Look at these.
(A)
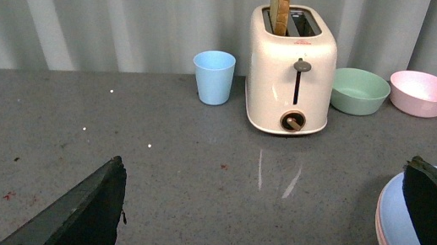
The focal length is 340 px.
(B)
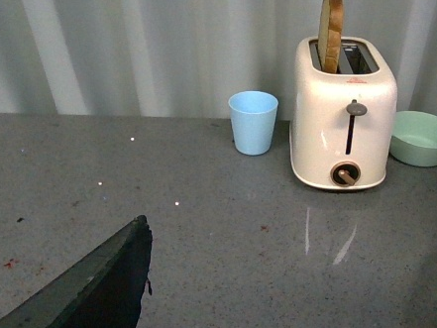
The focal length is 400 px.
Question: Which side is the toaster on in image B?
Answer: right

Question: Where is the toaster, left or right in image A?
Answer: right

